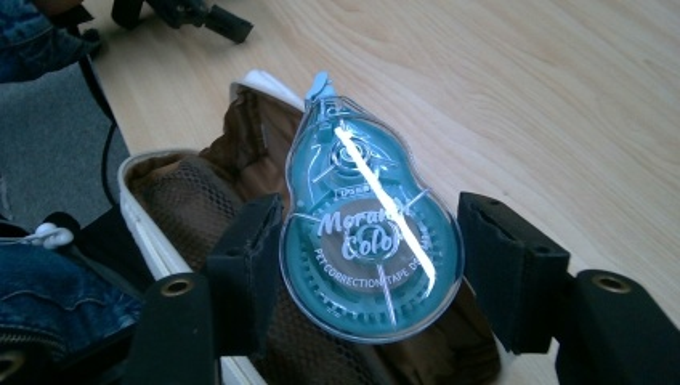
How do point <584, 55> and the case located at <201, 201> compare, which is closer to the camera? The case located at <201, 201>.
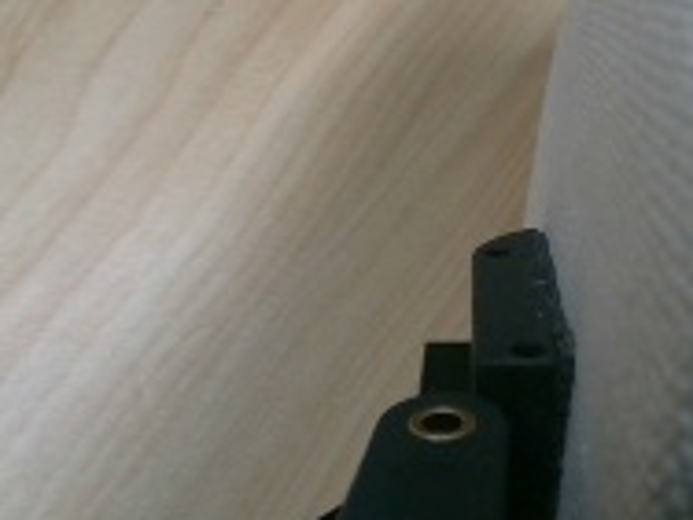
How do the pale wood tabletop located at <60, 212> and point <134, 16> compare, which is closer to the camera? The pale wood tabletop located at <60, 212>.
